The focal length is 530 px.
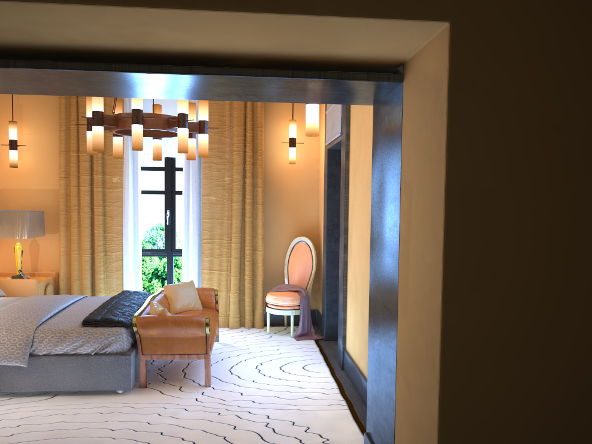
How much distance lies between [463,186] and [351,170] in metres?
2.84

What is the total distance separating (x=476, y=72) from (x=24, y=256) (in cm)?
604

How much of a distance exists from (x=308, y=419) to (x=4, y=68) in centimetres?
286

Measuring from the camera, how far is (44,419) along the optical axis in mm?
3682

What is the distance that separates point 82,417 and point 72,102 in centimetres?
389

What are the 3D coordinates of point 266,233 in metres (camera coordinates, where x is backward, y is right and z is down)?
(-6.71, -0.37, 0.15)

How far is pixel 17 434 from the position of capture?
345 cm

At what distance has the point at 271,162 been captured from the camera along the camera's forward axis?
263 inches

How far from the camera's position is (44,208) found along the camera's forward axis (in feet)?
21.1

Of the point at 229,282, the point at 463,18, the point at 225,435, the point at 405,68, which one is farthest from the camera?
the point at 229,282

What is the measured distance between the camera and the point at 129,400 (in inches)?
160

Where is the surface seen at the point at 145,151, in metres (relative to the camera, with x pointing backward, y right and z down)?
(-6.75, -1.90, -0.89)

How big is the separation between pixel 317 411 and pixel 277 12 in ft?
9.65

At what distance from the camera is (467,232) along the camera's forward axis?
197 centimetres

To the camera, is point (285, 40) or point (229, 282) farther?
point (229, 282)

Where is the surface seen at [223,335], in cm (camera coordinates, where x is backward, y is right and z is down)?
(-616, -85, 132)

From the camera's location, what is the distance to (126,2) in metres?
1.83

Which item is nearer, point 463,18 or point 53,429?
point 463,18

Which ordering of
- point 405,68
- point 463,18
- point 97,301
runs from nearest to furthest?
1. point 463,18
2. point 405,68
3. point 97,301

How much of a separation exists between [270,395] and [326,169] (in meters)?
2.68

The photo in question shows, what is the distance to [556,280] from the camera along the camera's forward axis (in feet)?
6.60

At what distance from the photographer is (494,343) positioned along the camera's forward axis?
2.00 metres

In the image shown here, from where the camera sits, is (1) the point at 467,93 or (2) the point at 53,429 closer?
(1) the point at 467,93
